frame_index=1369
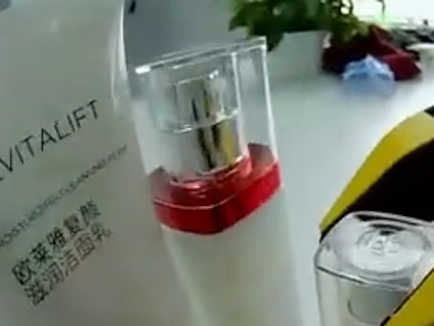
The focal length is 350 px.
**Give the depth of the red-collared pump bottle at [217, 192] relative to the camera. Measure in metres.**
The distance from the camera to the red-collared pump bottle at [217, 192] is 0.098 m.

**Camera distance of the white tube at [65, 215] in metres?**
The camera sees the white tube at [65, 215] at a depth of 0.065 m.

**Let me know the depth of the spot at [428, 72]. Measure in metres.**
The camera is separated from the spot at [428, 72] by 0.869 m.

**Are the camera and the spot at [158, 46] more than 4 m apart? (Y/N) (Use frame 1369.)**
N.

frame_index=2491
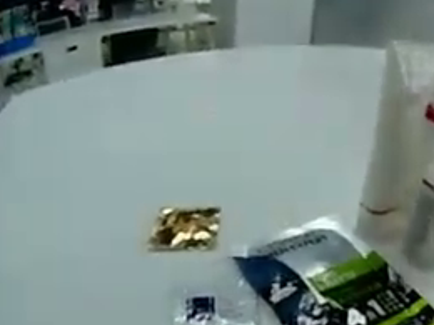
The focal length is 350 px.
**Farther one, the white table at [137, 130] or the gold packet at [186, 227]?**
Between the white table at [137, 130] and the gold packet at [186, 227], the object deeper in the scene is the white table.

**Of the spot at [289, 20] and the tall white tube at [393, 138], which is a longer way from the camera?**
Comparing how far the spot at [289, 20] and the tall white tube at [393, 138] are from the camera, the farther is the spot at [289, 20].

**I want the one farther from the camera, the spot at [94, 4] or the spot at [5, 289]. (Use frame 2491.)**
Checking the spot at [94, 4] against the spot at [5, 289], the farther from the camera turns out to be the spot at [94, 4].

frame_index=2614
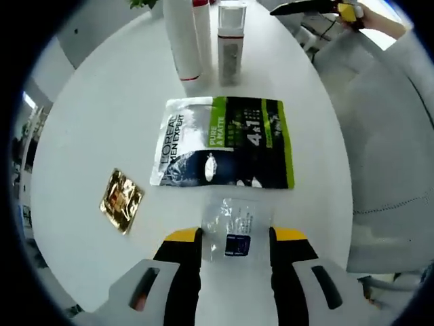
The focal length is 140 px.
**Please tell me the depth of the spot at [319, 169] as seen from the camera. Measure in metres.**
Relative to the camera, the spot at [319, 169] sits at a depth of 0.156 m.

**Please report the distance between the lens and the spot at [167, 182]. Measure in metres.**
Relative to the camera, the spot at [167, 182] sits at a depth of 0.141 m.

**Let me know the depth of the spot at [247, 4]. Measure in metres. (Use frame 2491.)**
The photo places the spot at [247, 4] at a depth of 2.633 m.

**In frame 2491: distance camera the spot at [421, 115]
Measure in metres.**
The distance from the camera to the spot at [421, 115] is 0.253 m.

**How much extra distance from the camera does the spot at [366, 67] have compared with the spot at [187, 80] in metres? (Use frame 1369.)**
Subtracting the depth of the spot at [187, 80] from that of the spot at [366, 67] gives 0.563 m.

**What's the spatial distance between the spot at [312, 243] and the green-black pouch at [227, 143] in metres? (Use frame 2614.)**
The spot at [312, 243] and the green-black pouch at [227, 143] sit about 0.154 m from each other.

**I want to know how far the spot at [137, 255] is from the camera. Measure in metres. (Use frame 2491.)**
The camera is separated from the spot at [137, 255] by 0.311 m.

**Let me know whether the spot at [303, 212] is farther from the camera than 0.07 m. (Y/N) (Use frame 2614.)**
Y.

